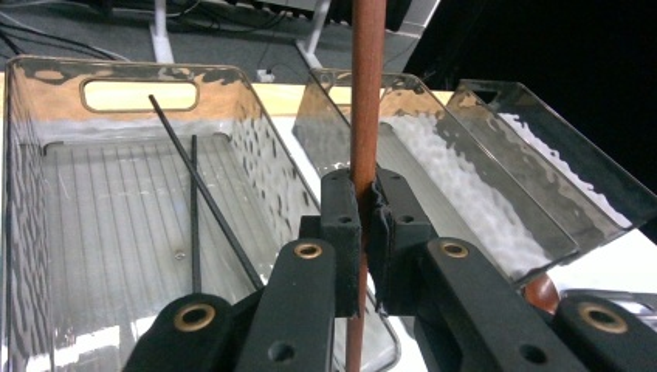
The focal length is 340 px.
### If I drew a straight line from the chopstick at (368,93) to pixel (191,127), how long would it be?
Roughly 28 cm in a straight line.

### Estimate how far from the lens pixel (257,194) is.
30 cm.

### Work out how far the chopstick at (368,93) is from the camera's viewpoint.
9 cm, roughly.

